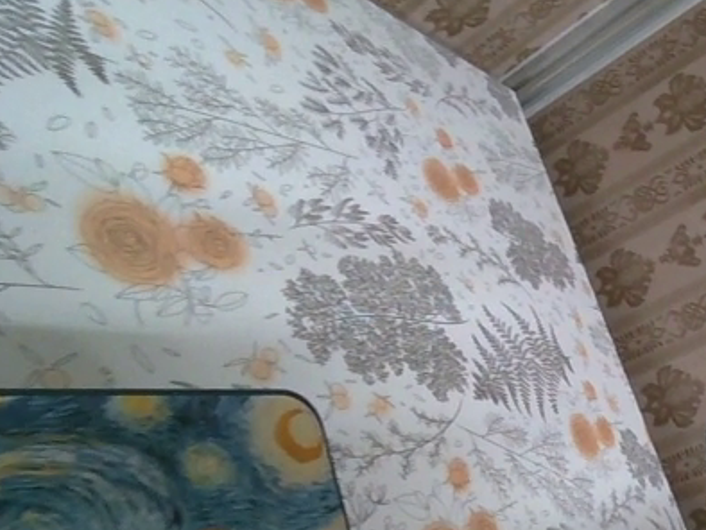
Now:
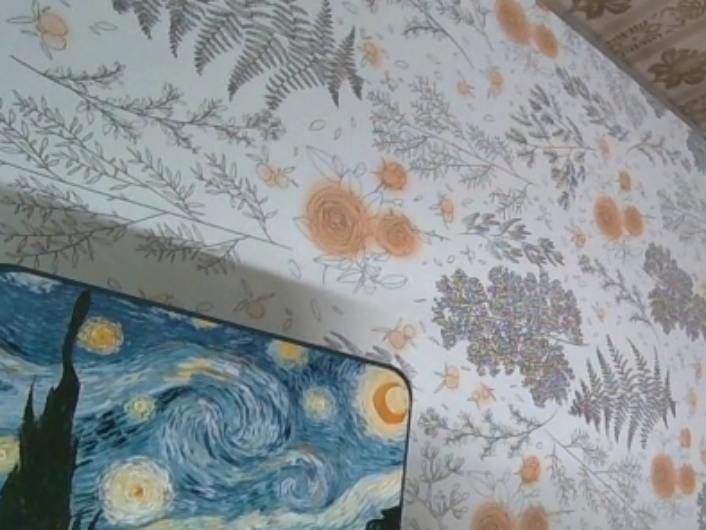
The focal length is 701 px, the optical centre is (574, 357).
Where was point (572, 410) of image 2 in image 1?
[477, 395]
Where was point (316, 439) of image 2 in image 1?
[220, 513]
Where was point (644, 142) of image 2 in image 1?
[448, 94]
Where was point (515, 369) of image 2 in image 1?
[404, 367]
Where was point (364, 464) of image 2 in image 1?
[294, 524]
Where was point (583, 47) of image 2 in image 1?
out of view
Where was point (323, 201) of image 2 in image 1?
[102, 219]
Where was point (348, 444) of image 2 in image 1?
[264, 506]
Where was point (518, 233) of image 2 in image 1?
[355, 215]
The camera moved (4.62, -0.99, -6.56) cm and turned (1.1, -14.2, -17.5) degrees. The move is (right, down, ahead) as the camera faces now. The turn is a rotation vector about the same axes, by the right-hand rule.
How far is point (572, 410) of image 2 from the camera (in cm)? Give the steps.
Same point in image 1: (477, 395)
Lens distortion: small
Without the rotation = (477, 395) rotated by (-1.1, 14.2, 17.5) degrees = (640, 404)
Shift in x = 640 - 572 = 68 px
Pixels from centre = 640 - 574 = 66 px
Depth = (focal length × move right - pixels from centre × move ahead) / shift = (701 × 4.62 - 66 × (-6.56)) / 68 = (3238.62 - (-432.96)) / 68 = 3671.58 / 68 = 54.0 cm
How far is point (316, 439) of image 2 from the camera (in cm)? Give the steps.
Same point in image 1: (220, 513)
Lens distortion: small
Without the rotation = (220, 513) rotated by (-1.1, 14.2, 17.5) degrees = (386, 433)
Shift in x = 386 - 316 = 70 px
Pixels from centre = 386 - 574 = -188 px
Depth = (focal length × move right - pixels from centre × move ahead) / shift = (701 × 4.62 - (-188) × (-6.56)) / 70 = (3238.62 - 1233.28) / 70 = 2005.34 / 70 = 28.6 cm
